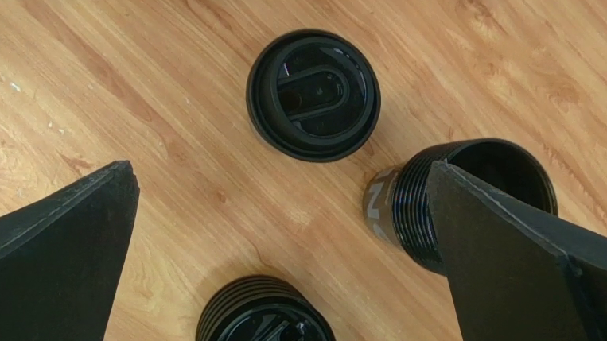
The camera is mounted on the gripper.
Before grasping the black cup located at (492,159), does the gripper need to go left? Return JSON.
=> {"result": false}
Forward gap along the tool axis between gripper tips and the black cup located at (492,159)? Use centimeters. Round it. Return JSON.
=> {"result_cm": 10}
